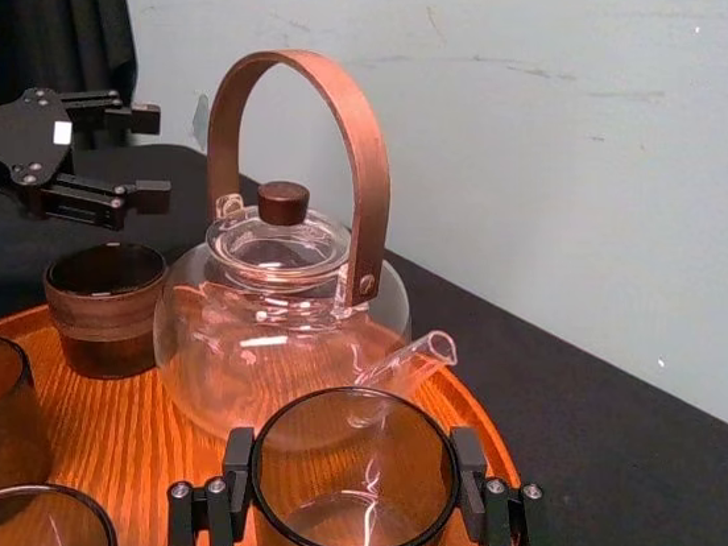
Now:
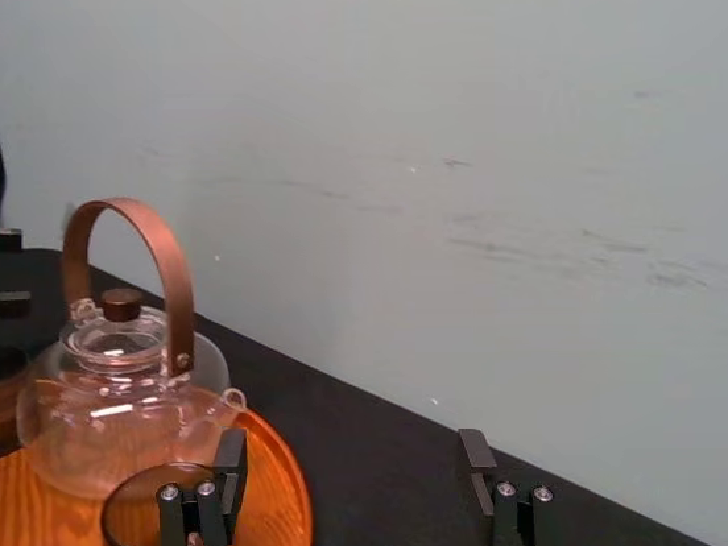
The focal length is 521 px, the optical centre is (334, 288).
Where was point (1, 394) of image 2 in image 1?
[136, 305]
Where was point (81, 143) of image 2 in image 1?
[216, 21]
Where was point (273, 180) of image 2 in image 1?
[458, 56]
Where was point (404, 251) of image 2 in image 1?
[652, 155]
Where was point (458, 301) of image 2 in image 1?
out of view
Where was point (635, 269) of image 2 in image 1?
out of view
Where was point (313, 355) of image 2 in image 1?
[485, 285]
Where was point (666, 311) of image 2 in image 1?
out of view
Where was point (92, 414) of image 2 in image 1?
[241, 342]
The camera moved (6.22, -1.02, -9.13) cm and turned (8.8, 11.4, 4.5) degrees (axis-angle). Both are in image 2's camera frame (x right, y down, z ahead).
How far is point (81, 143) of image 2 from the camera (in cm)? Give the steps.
In image 1: (216, 21)
Lens distortion: small
Corrected for the turn = (216, 21) rotated by (-8.8, -11.4, -4.5) degrees = (94, 115)
Parallax in y = 115 - 143 = -28 px
Pixels from centre = 115 - 288 = -173 px
Depth = (focal length * move down - pixels from centre * move ahead) / parallax = (521 * (-1.02) - (-173) * (-9.13)) / (-28) = (-531.42 - 1579.49) / (-28) = -2110.91 / (-28) = 75.4 cm
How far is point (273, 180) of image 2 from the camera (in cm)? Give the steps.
In image 1: (458, 56)
Lens distortion: small
Corrected for the turn = (458, 56) rotated by (-8.8, -11.4, -4.5) degrees = (334, 146)
Parallax in x = 334 - 273 = 61 px
Pixels from centre = 334 - 334 = 0 px
Depth = (focal length * move right - pixels from centre * move ahead) / parallax = (521 * 6.22 - 0 * (-9.13)) / 61 = (3240.62 - 0) / 61 = 3240.62 / 61 = 53.1 cm
